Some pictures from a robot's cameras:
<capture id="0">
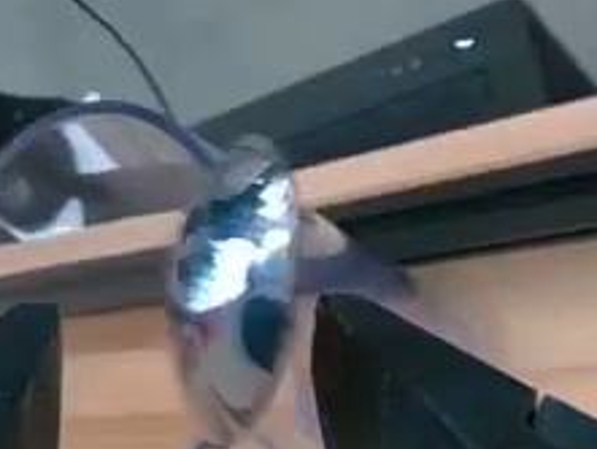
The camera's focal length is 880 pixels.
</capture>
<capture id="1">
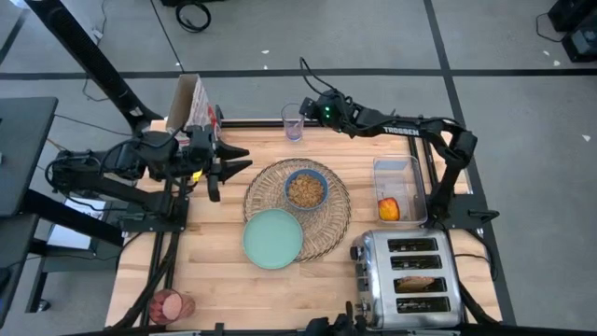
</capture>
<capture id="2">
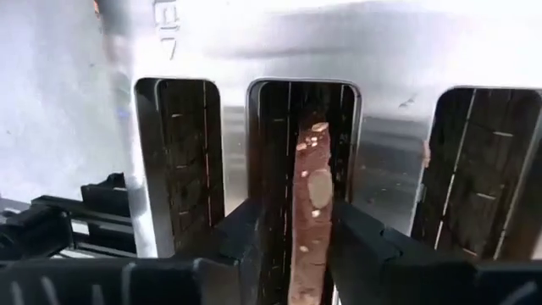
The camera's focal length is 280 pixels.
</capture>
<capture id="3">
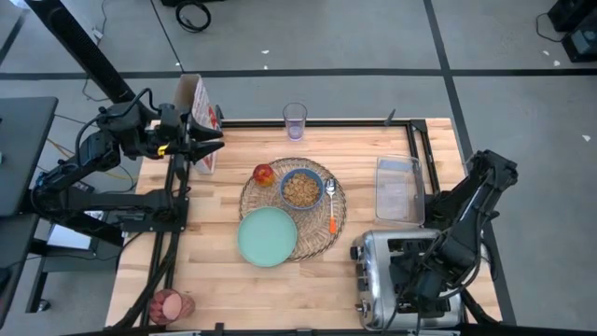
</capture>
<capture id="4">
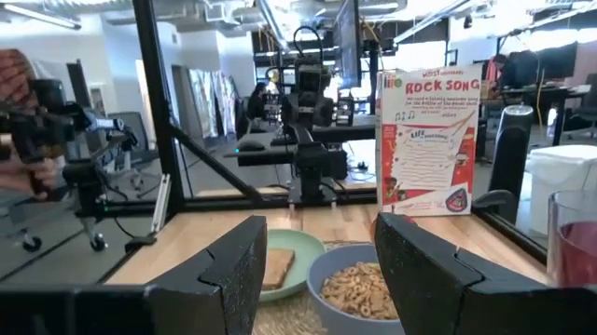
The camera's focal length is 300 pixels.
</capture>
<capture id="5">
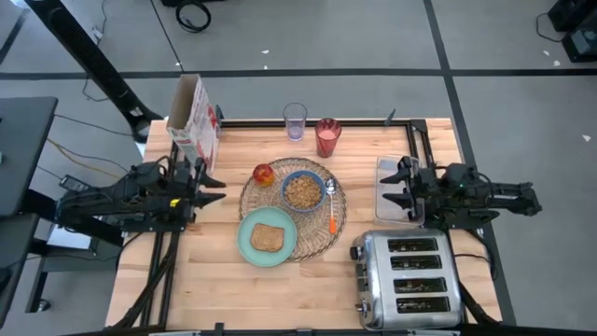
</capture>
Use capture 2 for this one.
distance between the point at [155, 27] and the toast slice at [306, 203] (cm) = 7.2
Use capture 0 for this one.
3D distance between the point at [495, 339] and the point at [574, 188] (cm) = 4.9
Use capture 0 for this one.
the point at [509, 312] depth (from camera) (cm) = 27.4
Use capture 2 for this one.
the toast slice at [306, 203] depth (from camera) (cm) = 8.0
